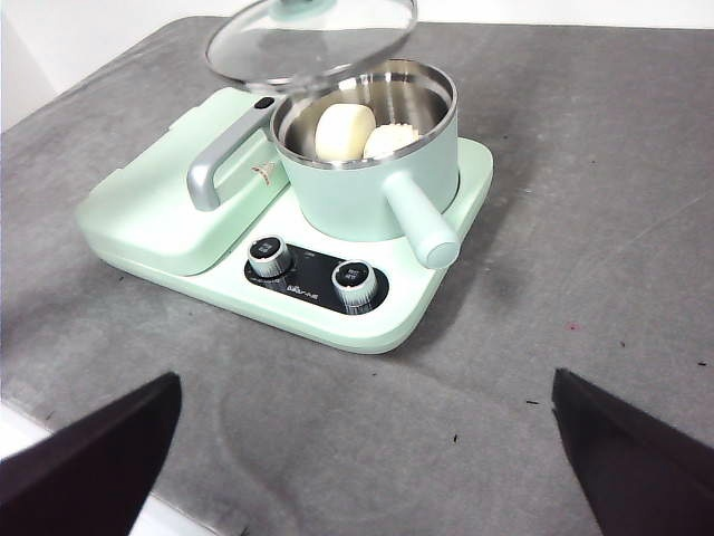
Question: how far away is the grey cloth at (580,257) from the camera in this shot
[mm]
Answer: 449 mm.

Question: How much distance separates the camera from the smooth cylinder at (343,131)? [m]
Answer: 0.439 m.

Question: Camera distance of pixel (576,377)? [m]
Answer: 0.116 m.

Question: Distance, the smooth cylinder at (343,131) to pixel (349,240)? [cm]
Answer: 9.6 cm.

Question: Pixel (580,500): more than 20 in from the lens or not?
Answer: No.

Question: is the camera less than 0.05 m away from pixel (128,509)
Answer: No.

